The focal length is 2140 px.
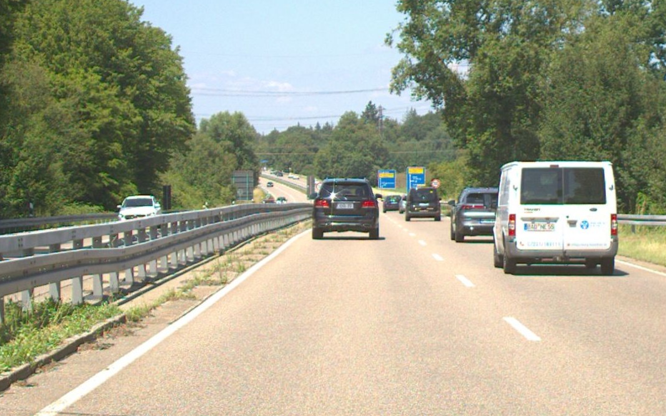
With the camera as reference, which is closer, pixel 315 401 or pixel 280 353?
pixel 315 401

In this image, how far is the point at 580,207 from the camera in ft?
117

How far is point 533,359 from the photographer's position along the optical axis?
1860cm

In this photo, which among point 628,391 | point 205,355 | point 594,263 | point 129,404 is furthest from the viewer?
point 594,263

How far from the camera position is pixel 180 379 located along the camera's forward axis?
16556 mm

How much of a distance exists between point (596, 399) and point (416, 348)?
504cm

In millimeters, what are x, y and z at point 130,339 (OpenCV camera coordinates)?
(-1958, 1267, 20868)

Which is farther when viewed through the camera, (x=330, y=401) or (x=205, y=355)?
(x=205, y=355)

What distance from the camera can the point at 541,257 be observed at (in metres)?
35.8

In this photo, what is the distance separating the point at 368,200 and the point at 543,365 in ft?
137

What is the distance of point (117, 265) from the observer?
2614cm

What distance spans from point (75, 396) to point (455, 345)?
613 cm

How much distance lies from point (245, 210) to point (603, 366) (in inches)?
1542

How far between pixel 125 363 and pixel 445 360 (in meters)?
2.76

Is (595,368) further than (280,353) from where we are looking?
No

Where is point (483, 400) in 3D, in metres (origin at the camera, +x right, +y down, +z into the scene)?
(1.05, 1.33, 14.91)

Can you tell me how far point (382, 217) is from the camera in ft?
195

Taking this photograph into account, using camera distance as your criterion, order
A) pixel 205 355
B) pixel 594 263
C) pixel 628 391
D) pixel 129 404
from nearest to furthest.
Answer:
pixel 129 404 → pixel 628 391 → pixel 205 355 → pixel 594 263

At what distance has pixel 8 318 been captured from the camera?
2159 cm

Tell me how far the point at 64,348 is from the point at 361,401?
3870 millimetres

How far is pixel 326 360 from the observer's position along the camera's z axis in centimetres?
1842

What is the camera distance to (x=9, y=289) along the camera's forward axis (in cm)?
1877

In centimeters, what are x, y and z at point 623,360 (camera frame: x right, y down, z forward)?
(253, 132, 1863)
